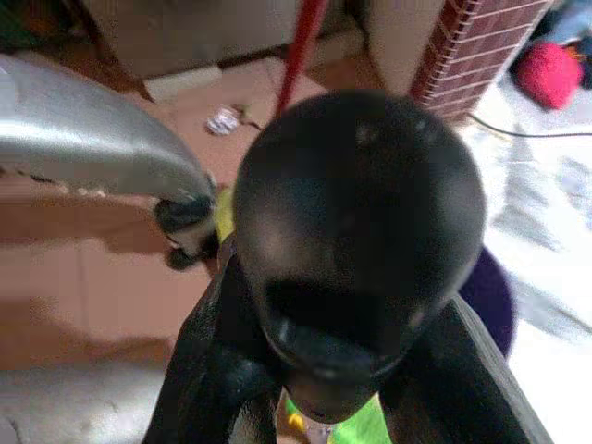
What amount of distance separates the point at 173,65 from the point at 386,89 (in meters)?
0.566

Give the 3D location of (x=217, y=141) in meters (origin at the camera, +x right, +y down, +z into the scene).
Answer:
(-0.213, -0.206, 1.024)

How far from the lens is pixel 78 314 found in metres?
0.824

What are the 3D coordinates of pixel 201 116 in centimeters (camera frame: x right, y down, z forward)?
(-26.6, -28.4, 105.3)

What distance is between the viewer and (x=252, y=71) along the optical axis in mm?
1076

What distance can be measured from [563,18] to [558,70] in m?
0.121

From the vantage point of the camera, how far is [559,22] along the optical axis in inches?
35.86

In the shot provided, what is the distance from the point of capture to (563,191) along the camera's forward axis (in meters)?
0.911

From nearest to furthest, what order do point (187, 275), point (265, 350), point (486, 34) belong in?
1. point (265, 350)
2. point (486, 34)
3. point (187, 275)

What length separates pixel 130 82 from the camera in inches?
40.92

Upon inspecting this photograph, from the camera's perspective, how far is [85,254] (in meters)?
0.865

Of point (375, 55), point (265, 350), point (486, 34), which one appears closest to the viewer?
point (265, 350)

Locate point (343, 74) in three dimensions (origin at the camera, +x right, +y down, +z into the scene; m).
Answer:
(0.135, -0.405, 1.061)

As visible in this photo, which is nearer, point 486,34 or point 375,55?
point 486,34

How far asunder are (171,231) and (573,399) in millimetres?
843

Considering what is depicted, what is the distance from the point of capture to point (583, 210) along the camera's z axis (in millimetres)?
892

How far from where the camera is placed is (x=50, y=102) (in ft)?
0.972

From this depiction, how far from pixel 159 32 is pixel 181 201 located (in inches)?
21.84

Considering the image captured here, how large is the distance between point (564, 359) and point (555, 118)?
0.603 metres

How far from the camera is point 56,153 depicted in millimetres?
307

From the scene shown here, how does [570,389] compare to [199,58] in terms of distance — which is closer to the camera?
[570,389]

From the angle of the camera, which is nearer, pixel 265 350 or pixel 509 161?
pixel 265 350

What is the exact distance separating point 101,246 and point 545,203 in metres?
1.061
